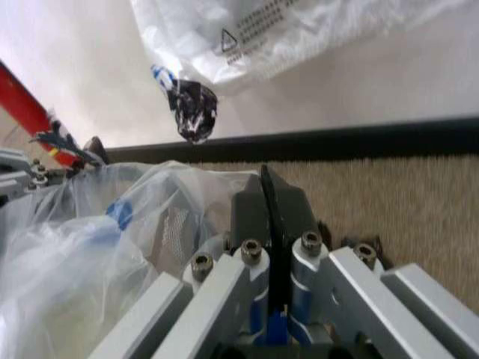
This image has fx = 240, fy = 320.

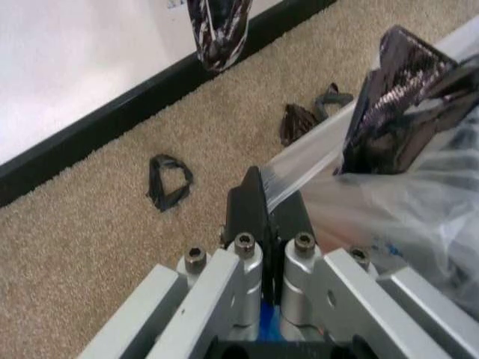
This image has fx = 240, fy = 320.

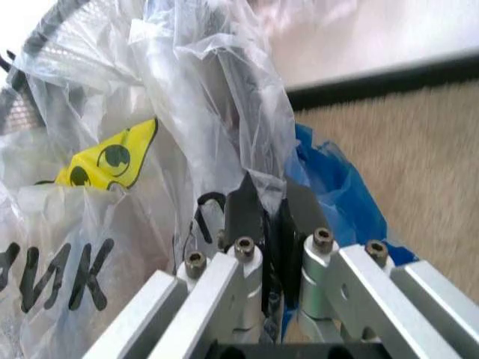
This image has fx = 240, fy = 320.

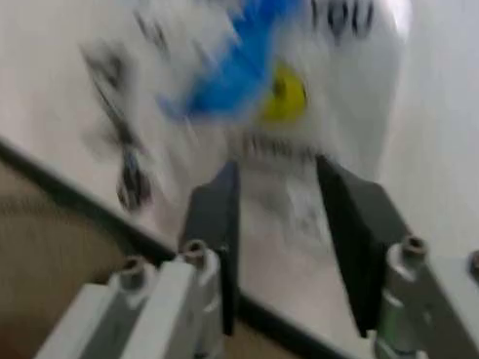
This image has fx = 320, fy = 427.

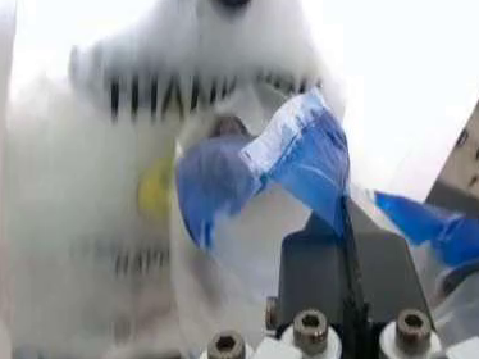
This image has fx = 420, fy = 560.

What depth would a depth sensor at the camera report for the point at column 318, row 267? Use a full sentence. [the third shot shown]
Along the camera's viewing axis, the point at column 318, row 267 is 8.5 centimeters out.
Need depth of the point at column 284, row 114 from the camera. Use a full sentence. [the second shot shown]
The range from the camera to the point at column 284, row 114 is 38.4 centimeters.
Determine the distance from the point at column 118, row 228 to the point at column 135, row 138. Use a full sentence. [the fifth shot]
The real-world distance between the point at column 118, row 228 and the point at column 135, row 138 is approximately 7.6 centimeters.
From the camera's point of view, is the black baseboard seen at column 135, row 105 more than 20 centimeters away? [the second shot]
Yes
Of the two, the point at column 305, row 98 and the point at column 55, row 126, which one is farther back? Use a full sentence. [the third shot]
Seen from the camera, of the point at column 305, row 98 and the point at column 55, row 126 the further one is the point at column 305, row 98.
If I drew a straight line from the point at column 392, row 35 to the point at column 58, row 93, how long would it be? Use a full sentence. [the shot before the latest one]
In the real scene, the point at column 392, row 35 and the point at column 58, row 93 are separated by 64.0 centimeters, point to point.
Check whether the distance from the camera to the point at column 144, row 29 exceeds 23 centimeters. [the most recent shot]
Yes
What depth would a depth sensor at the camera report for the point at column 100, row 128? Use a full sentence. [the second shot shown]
The point at column 100, row 128 lies at roughly 33.5 centimeters from the camera.
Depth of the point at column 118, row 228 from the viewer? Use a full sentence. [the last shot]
The camera depth at the point at column 118, row 228 is 43.9 centimeters.
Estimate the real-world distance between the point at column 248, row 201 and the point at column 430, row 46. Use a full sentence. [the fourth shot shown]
The distance from the point at column 248, row 201 to the point at column 430, row 46 is 27.8 centimeters.
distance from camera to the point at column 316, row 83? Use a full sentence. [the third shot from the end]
The point at column 316, row 83 has a depth from the camera of 47.3 centimeters.
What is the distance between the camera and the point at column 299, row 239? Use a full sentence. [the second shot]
Relative to the camera, the point at column 299, row 239 sits at a depth of 9.2 centimeters.
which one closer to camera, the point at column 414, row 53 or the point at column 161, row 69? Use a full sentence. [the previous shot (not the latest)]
Between the point at column 414, row 53 and the point at column 161, row 69, the one more in the foreground is the point at column 414, row 53.
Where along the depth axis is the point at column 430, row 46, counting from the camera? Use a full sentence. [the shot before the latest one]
The camera sees the point at column 430, row 46 at a depth of 38.1 centimeters.
